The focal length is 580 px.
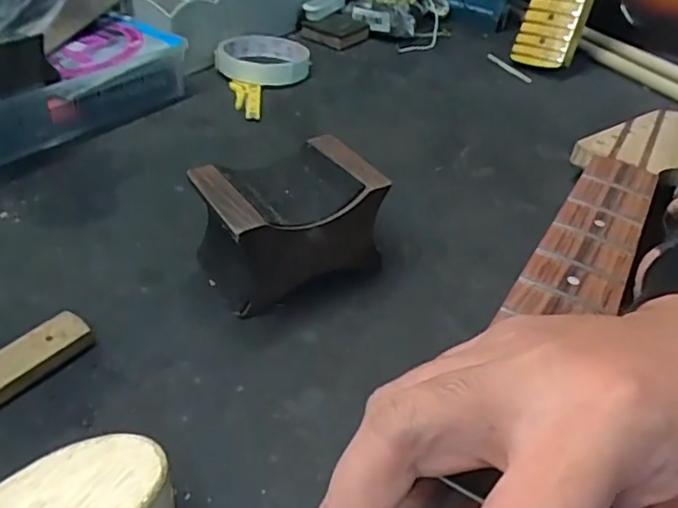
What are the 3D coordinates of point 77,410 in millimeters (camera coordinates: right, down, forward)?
(-116, 69, 258)

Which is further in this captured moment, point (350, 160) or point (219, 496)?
point (350, 160)

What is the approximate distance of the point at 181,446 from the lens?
0.813 feet

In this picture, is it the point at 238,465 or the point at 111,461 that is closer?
the point at 111,461

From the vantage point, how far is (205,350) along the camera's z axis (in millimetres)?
289

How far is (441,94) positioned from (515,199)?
18.1 cm

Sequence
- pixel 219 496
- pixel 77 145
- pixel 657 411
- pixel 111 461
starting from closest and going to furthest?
pixel 657 411 → pixel 111 461 → pixel 219 496 → pixel 77 145

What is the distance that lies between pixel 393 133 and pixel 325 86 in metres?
0.108

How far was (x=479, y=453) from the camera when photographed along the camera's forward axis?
6.67 inches

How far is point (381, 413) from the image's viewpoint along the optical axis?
16.8 cm

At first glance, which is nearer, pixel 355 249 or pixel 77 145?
pixel 355 249

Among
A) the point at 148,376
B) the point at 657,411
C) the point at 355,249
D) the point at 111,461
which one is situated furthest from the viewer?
the point at 355,249

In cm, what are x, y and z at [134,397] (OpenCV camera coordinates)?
(-9.3, 6.5, 26.6)

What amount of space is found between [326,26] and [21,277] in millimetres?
442

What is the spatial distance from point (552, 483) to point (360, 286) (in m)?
0.194

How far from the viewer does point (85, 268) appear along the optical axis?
1.082ft

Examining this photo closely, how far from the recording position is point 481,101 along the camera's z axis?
55.4cm

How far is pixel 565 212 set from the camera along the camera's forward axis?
1.107 ft

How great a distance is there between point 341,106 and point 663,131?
0.885ft

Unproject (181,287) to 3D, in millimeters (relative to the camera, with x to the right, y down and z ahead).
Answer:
(-88, 19, 323)

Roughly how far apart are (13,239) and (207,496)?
20.5 cm

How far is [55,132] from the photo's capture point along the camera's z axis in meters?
0.422

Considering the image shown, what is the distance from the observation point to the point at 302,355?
0.292m
